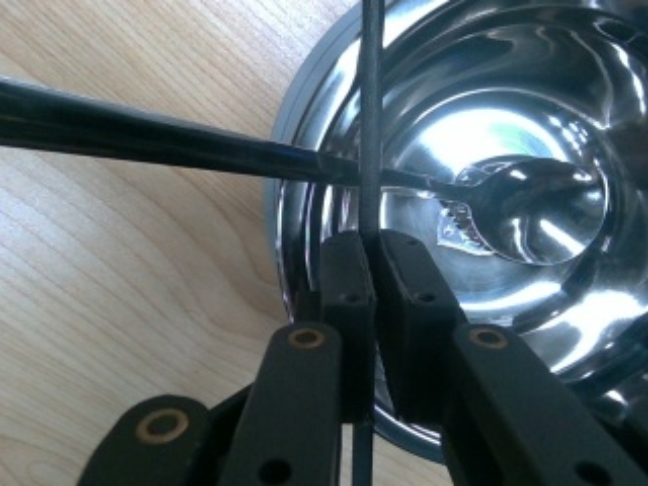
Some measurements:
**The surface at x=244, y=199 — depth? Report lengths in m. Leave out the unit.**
0.155

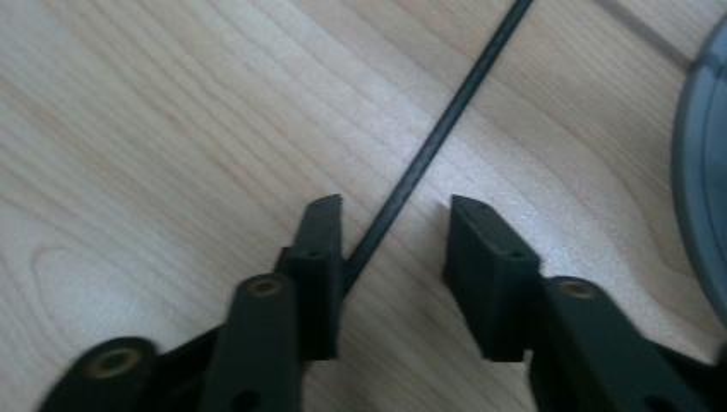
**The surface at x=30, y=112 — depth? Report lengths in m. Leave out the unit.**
0.116

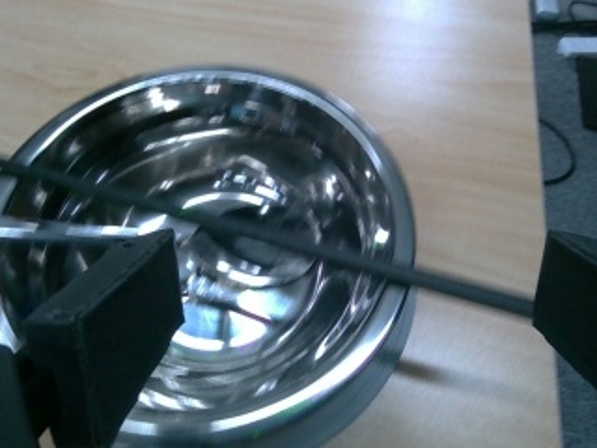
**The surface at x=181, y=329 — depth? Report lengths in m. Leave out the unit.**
0.158

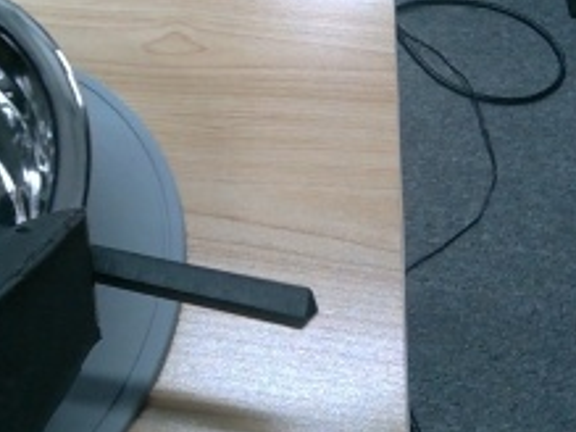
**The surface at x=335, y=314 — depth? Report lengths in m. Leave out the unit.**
0.155

